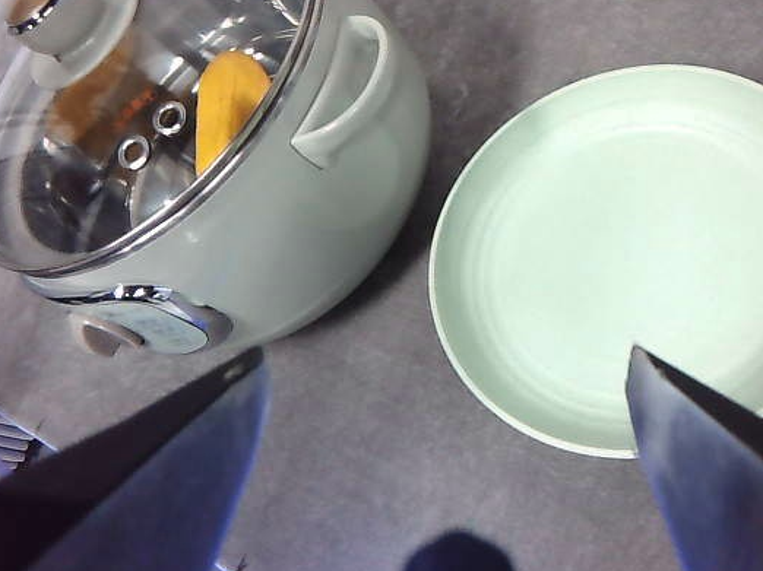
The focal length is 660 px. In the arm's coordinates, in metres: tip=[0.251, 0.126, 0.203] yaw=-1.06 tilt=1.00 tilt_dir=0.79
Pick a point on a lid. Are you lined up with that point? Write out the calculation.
Lid: at (84, 156)
Going straight down, the gripper lands at: (620, 520)
Offset right in the picture ≈ -0.273 m
Offset up in the picture ≈ 0.202 m
Picture right, in the arm's axes = (cos(yaw), sin(yaw)) = (cos(-1.06), sin(-1.06)) = (0.489, -0.872)
Picture up, in the arm's axes = (-sin(yaw), cos(yaw)) = (0.872, 0.489)
Move = offset right · picture right + offset up · picture up = -0.273 · (0.489, -0.872) + 0.202 · (0.872, 0.489) = (0.043, 0.337) m
Goal = tip + move = (0.251, 0.126) + (0.043, 0.337) = (0.294, 0.463) m
Length of the move = √(0.043² + 0.337²) = 0.340 m
Lined up (within 0.02 m)? 0.340 ≥ 0.02, so no
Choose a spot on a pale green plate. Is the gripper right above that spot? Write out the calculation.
Pale green plate: at (662, 208)
Going straight down, the gripper lands at: (620, 520)
Offset right in the picture ≈ 0.044 m
Offset up in the picture ≈ 0.139 m
Picture right, in the arm's axes = (cos(yaw), sin(yaw)) = (cos(-1.06), sin(-1.06)) = (0.489, -0.872)
Picture up, in the arm's axes = (-sin(yaw), cos(yaw)) = (0.872, 0.489)
Move = offset right · picture right + offset up · picture up = 0.044 · (0.489, -0.872) + 0.139 · (0.872, 0.489) = (0.143, 0.030) m
Goal = tip + move = (0.251, 0.126) + (0.143, 0.030) = (0.394, 0.156) m
Length of the move = √(0.143² + 0.030²) = 0.146 m
Lined up (within 0.02 m)? 0.146 ≥ 0.02, so no
